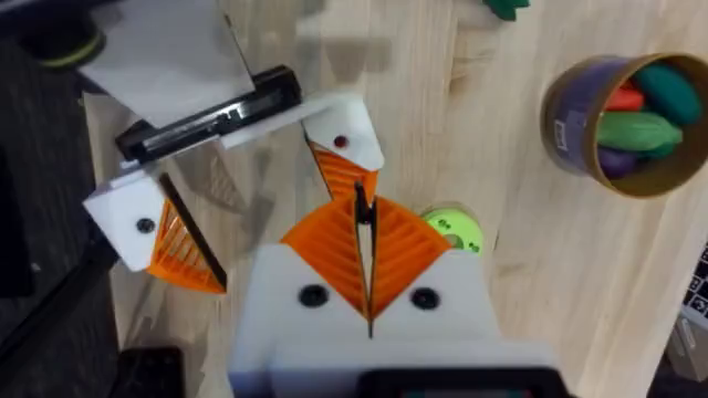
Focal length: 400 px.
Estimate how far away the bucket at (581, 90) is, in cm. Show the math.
Actual size ≈ 13.5 cm
Edges: (624, 58), (624, 195)
Apparent size = 195 - 58 = 137 px
Distance = focal length · actual size / apparent size = 400 · 13.5 / 137 = 39.4 cm
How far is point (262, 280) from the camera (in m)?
0.149
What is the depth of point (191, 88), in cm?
19.4
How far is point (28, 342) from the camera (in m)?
0.275
